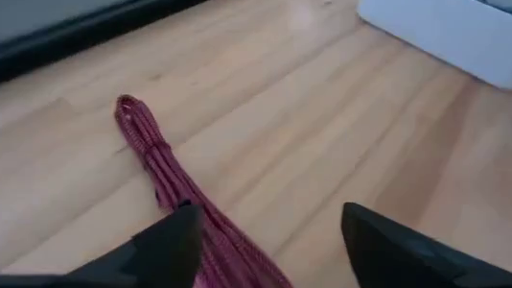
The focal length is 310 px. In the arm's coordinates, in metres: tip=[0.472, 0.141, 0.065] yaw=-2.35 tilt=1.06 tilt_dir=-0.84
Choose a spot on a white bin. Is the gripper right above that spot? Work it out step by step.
White bin: pixel (498, 43)
Going straight down, the gripper lands at: (259, 276)
Offset right in the picture ≈ 0.199 m
Offset up in the picture ≈ 0.187 m
Picture right, in the arm's axes = (cos(yaw), sin(yaw)) = (cos(-2.35), sin(-2.35)) = (-0.703, -0.711)
Picture up, in the arm's axes = (-sin(yaw), cos(yaw)) = (0.711, -0.703)
Move = offset right · picture right + offset up · picture up = 0.199 · (-0.703, -0.711) + 0.187 · (0.711, -0.703) = (-0.007, -0.273) m
Target = tip + move = (0.472, 0.141) + (-0.007, -0.273) = (0.465, -0.132) m
Length of the move = √((-0.007)² + (-0.273)²) = 0.273 m
Lined up (within 0.02 m)? 0.273 ≥ 0.02, so no
